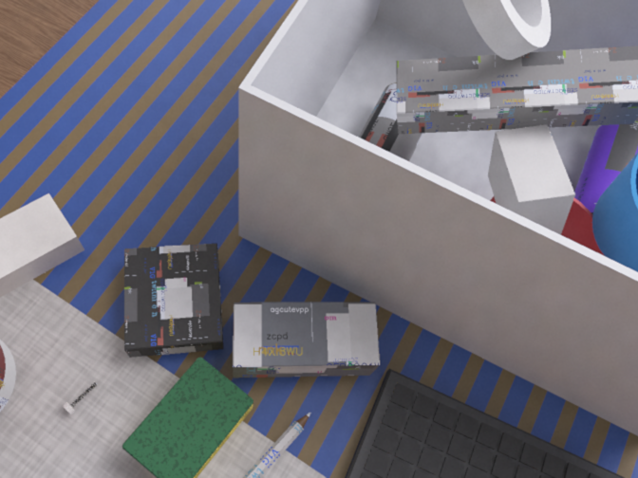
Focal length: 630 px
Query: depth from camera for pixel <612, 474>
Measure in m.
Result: 0.513
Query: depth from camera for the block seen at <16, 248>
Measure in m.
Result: 0.513
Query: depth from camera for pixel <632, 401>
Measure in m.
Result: 0.489
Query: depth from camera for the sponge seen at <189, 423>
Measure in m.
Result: 0.473
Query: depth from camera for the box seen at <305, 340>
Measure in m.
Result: 0.497
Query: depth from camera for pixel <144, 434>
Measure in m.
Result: 0.466
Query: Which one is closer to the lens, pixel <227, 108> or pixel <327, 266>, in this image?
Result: pixel <327, 266>
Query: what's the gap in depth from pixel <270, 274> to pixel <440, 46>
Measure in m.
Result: 0.117
